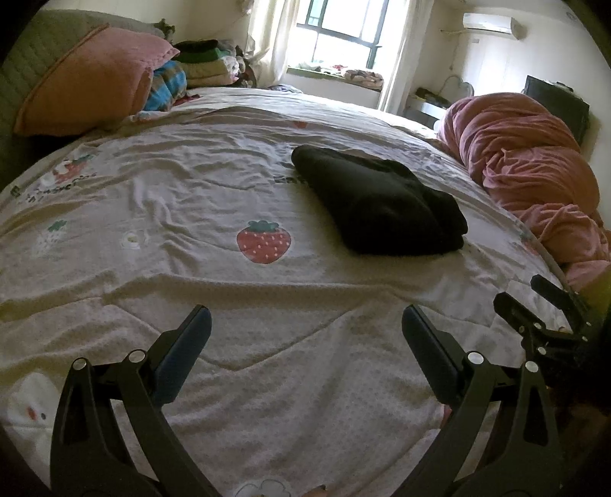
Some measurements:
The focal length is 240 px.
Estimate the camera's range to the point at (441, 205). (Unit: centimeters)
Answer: 28.4 centimeters.
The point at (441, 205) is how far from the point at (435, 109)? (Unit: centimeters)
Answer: 281.1 centimeters.
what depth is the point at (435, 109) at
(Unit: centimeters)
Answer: 217.8 centimeters.
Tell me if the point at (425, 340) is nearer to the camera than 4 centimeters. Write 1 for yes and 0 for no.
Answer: 0
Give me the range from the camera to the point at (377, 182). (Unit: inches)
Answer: 10.8 inches.
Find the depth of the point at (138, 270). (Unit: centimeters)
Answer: 17.4 centimeters.
